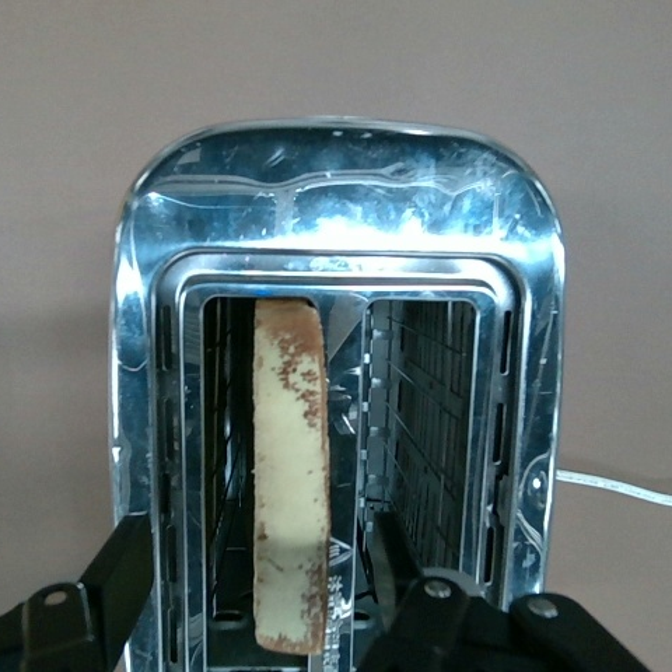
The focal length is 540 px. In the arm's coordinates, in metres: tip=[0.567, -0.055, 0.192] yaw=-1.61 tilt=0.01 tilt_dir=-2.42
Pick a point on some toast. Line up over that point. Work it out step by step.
Toast: at (293, 462)
Spot straight below the gripper: (261, 535)
Gap right in the image ≈ 0.010 m
Gap up in the image ≈ 0.032 m
Image right, in the arm's axes = (cos(yaw), sin(yaw)) = (cos(-1.61), sin(-1.61)) = (-0.039, -0.999)
Image up, in the arm's axes = (-sin(yaw), cos(yaw)) = (0.999, -0.039)
Move = gap right · image right + gap up · image up = 0.010 · (-0.039, -0.999) + 0.032 · (0.999, -0.039) = (0.032, -0.011) m
Target = tip + move = (0.567, -0.055) + (0.032, -0.011) = (0.599, -0.066) m
Distance to move = √(0.032² + (-0.011)²) = 0.034 m
Lined up already (within 0.02 m)? 0.034 ≥ 0.02, so no
